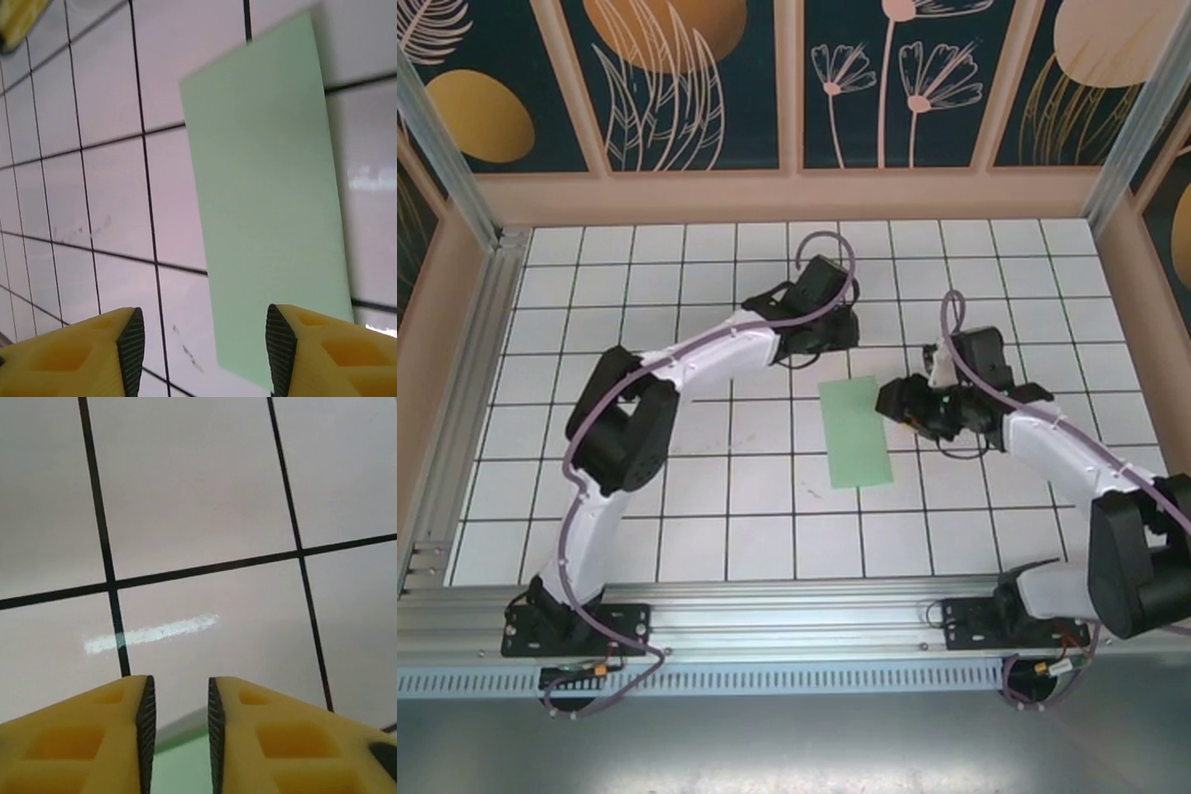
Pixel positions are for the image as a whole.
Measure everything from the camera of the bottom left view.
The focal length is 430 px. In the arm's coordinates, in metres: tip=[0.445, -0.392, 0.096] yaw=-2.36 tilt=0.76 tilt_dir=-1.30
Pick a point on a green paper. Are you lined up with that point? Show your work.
Green paper: at (184, 760)
Where the gripper would land if lowered straight down: (88, 660)
Error right in the image ≈ 0.042 m
Error up in the image ≈ -0.043 m
Image right, in the arm's axes = (cos(yaw), sin(yaw)) = (cos(-2.36), sin(-2.36)) = (-0.710, -0.704)
Image up, in the arm's axes = (-sin(yaw), cos(yaw)) = (0.704, -0.710)
Move = error right * image right + error up * image up = 0.042 * (-0.710, -0.704) + (-0.043) * (0.704, -0.710) = (-0.060, 0.001) m
Goal = tip + move = (0.445, -0.392) + (-0.060, 0.001) = (0.385, -0.391) m
Distance to move = sqrt((-0.060)^2 + 0.001^2) = 0.060 m
Lined up (within 0.02 m)? 0.060 >= 0.02, so no
